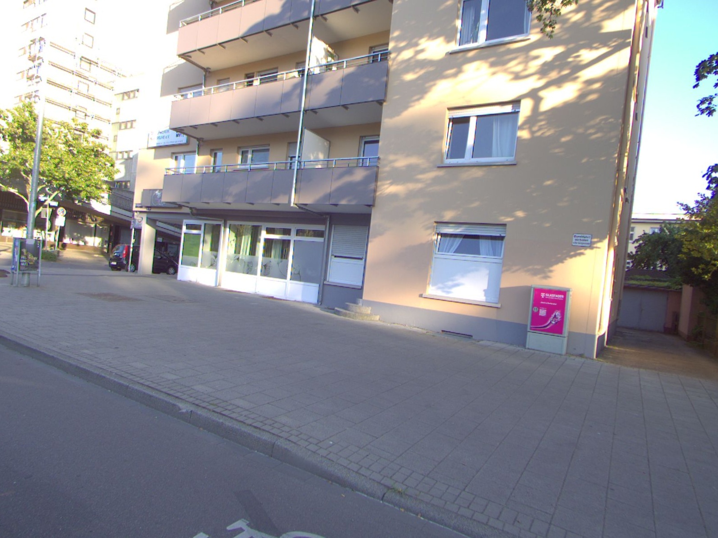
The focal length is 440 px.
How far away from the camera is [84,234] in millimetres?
46829

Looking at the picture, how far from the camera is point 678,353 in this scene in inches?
519

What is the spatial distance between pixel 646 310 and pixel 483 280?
20035 millimetres

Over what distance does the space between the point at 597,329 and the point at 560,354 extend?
0.90 m

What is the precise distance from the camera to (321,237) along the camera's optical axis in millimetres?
17757

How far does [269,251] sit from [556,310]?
10.7 metres

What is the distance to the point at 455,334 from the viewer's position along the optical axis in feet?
35.6

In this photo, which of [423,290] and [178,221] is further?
[178,221]

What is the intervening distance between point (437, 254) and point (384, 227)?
5.33 ft

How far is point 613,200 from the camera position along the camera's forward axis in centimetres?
942

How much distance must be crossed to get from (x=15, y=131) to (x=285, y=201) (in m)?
23.7

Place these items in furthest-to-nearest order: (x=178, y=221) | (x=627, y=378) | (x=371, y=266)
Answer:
1. (x=178, y=221)
2. (x=371, y=266)
3. (x=627, y=378)

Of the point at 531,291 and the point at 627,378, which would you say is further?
the point at 531,291

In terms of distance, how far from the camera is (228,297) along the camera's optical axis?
14093 mm

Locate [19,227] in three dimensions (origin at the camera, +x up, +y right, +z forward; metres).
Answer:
(4.26, -36.58, 46.28)

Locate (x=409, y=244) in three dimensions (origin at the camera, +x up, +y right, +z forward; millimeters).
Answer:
(617, 1311, 11547)

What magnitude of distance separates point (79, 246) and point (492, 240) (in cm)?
4828

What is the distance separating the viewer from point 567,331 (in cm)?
922

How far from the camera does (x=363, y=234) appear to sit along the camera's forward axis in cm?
1405

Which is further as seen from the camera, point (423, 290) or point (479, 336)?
point (423, 290)

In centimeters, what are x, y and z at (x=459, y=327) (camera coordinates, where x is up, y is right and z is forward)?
(-135, 241, 1075)

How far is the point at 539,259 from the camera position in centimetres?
994

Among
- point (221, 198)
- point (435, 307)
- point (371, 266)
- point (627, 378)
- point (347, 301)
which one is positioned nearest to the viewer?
point (627, 378)
